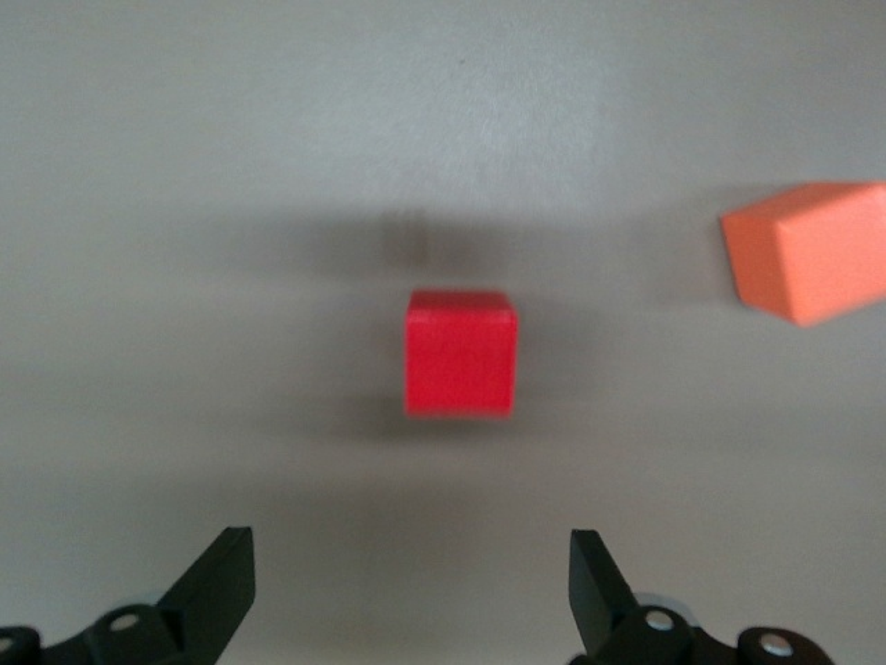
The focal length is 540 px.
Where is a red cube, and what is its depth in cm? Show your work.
Location: (460, 331)
Edge pixels: (406, 353), (515, 353)
Apparent size = 515 - 406 = 109 px
Real size ≈ 4.9 cm
Depth = focal length * real size / apparent size = 540 * 4.9 / 109 = 24.3 cm
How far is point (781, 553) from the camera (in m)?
0.340
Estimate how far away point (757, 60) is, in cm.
25.2
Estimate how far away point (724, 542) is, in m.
0.337
